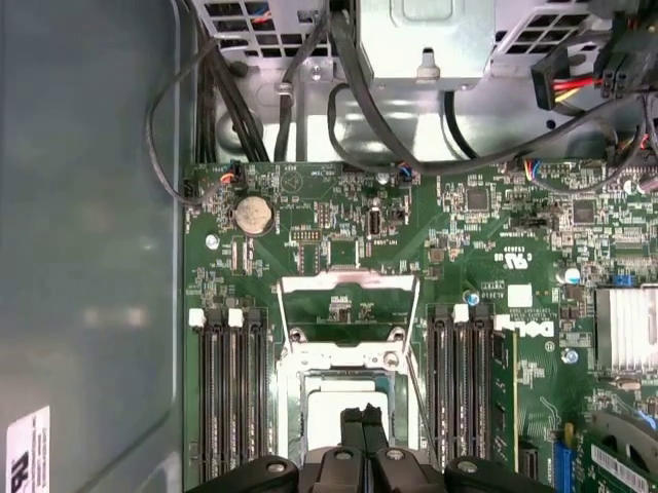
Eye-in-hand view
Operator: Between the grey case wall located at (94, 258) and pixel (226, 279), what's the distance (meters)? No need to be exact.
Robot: I get 0.08 meters.
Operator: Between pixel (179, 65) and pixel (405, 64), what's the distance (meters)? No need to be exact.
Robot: I get 0.14 meters.
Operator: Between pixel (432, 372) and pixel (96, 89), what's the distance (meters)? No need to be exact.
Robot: I get 0.20 meters.
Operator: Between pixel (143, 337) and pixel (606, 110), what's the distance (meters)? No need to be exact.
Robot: I get 0.25 meters.
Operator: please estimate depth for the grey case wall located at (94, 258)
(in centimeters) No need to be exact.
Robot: Close to 15 centimeters.
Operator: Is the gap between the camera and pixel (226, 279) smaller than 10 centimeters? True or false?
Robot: False
